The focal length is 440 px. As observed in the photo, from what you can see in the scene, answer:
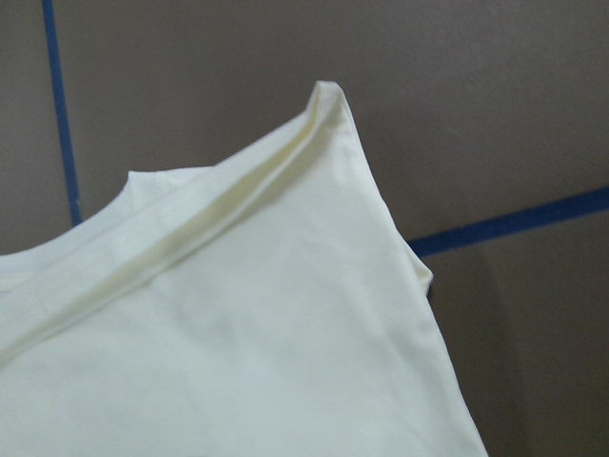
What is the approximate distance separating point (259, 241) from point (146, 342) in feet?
0.310

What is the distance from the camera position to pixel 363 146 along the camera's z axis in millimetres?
240

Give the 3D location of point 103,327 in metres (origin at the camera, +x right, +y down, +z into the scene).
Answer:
(-0.128, 0.064, 0.278)

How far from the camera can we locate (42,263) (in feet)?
1.014

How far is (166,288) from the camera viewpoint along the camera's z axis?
26.4 cm

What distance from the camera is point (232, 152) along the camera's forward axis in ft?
0.883

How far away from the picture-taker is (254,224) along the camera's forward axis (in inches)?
9.80

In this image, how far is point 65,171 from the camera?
1.039ft

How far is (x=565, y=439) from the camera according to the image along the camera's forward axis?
0.636 feet

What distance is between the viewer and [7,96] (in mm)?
346

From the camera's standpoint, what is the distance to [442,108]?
0.228m

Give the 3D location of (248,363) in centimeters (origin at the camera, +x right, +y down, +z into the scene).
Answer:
(-3.1, 7.4, 23.9)

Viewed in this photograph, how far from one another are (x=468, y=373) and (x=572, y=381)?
4.4 cm

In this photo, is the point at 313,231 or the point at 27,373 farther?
the point at 27,373

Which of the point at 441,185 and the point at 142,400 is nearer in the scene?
the point at 441,185

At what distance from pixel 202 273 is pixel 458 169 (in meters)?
0.152

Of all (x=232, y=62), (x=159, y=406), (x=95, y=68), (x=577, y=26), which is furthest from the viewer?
(x=95, y=68)

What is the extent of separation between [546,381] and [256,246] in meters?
0.157

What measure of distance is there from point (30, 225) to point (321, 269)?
0.756ft

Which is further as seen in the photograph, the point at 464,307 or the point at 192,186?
the point at 192,186

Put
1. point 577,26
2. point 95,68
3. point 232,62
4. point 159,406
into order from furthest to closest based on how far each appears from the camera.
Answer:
point 95,68
point 232,62
point 159,406
point 577,26

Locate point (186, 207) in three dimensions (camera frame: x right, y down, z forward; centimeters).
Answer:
(-6.9, -1.2, 25.6)

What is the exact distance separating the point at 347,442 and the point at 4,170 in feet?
1.045
